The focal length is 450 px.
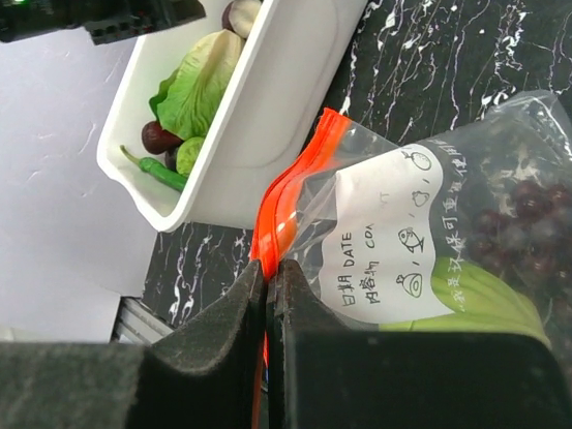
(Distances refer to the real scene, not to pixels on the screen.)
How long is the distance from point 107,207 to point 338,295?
731mm

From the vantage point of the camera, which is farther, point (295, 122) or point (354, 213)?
point (295, 122)

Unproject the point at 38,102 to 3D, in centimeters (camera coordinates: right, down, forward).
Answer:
(-38.6, -17.4, 70.3)

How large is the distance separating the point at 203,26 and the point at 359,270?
2.117ft

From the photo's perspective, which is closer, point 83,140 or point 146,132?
point 146,132

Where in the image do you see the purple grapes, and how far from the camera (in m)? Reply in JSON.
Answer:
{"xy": [570, 252], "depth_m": 0.270}

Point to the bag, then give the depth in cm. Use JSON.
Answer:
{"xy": [393, 232], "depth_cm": 15.5}

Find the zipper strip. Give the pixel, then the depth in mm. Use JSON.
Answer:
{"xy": [287, 193], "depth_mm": 134}

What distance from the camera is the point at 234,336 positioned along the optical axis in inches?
3.29

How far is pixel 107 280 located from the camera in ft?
2.68

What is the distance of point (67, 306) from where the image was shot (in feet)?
2.56

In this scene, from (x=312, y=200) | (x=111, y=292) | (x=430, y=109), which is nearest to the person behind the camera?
(x=312, y=200)

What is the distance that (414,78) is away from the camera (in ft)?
1.54

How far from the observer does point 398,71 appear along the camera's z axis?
19.17 inches

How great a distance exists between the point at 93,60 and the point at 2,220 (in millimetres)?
295

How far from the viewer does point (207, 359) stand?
7.0 cm

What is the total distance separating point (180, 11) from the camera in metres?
0.46

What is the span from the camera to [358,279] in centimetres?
15.0

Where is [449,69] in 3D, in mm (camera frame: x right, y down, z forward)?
(163, -144, 441)

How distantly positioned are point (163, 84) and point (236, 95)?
9.98 inches
